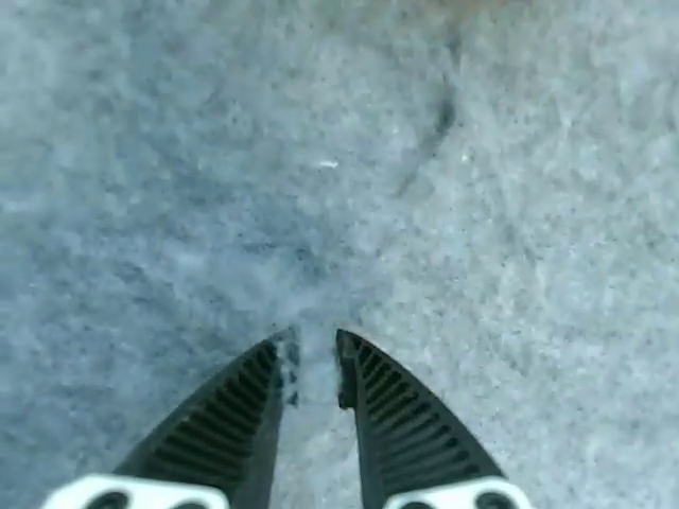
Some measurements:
In this image, the depth of point x=516, y=79 is roughly 5.8 inches.
Point x=46, y=128 appears at a camera distance of 4.8 inches.
Looking through the camera, point x=185, y=353 is about 4.9 inches away.
When point x=133, y=275 and point x=487, y=71 are compared by camera distance, the farther is point x=487, y=71.
Going straight from point x=487, y=71 to point x=46, y=128 covers 4.9 inches.
The camera's distance to point x=518, y=382 comes out to 5.5 inches.
